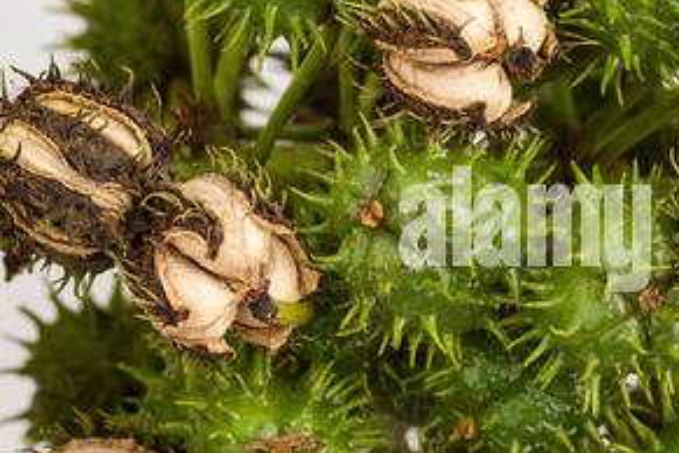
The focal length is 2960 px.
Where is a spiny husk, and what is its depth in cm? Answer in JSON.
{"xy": [218, 267], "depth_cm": 28.1}
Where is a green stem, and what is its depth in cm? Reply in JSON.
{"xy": [670, 110], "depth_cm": 32.1}
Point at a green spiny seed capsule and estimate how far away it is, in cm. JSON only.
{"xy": [267, 449], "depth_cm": 28.8}
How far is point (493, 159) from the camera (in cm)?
28.6
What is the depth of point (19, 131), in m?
0.29
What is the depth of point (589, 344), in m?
0.28
